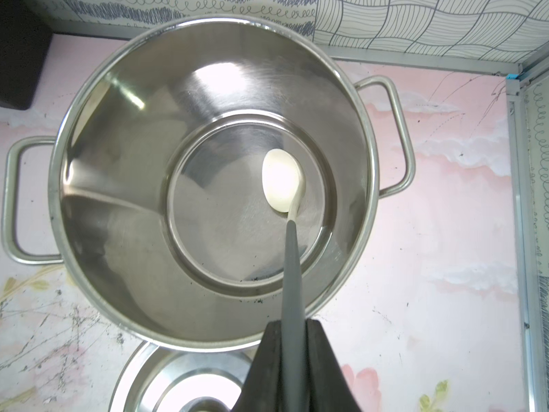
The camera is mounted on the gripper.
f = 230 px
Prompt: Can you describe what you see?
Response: A gripper holds a spoon with a pale bowl and grey handle over a shiny metal pot with two side handles, on a pink patterned surface with a round metal item partly in view below.

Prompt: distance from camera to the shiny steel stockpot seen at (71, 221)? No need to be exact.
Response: About 20 cm.

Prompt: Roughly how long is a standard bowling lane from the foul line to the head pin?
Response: It is about 18.3 metres, or 60 feet.

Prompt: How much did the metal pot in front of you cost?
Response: I can't tell what the pot cost from the photo.

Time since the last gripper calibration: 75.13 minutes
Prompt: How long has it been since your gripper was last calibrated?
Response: 75.13 minutes

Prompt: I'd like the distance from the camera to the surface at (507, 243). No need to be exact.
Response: About 33 cm.

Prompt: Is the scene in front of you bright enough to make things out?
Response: Yes, the scene is well lit, with some bright reflections on the shiny metal.

